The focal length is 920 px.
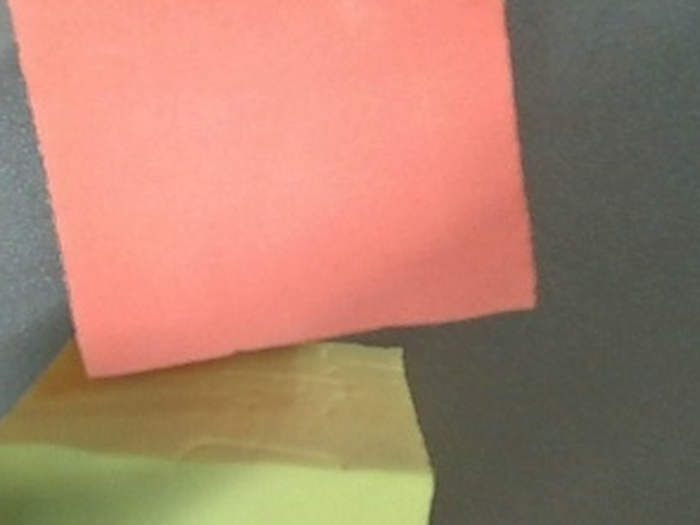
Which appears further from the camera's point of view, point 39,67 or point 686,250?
point 686,250

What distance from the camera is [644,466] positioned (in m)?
0.20

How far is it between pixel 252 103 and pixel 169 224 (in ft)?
0.06

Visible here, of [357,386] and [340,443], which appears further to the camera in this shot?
[357,386]

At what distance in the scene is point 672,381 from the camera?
7.58 inches

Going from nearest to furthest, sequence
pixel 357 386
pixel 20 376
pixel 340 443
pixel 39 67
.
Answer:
pixel 39 67 < pixel 340 443 < pixel 357 386 < pixel 20 376

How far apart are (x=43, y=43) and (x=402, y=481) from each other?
76 mm

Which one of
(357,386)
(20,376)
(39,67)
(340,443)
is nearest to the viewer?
(39,67)

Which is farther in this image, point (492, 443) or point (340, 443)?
point (492, 443)

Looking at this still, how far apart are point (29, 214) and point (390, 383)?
0.257 feet

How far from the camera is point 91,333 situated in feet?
0.40

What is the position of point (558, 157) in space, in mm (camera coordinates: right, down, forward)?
(40, -20, 182)

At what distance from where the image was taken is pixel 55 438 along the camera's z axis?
128 millimetres

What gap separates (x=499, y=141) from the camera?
12.0cm

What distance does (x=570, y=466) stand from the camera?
19.5 cm

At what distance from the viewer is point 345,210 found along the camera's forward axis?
0.395ft

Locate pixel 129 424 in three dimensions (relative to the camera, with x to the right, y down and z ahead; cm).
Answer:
(-3.3, 2.4, 13.5)

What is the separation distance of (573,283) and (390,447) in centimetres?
6.7

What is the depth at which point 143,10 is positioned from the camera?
113 mm

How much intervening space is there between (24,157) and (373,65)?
0.09 m

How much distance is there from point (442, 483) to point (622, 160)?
0.07 m

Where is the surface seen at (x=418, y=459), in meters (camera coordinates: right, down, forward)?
(0.010, 0.028, 0.135)

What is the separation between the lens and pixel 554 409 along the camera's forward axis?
0.19 m
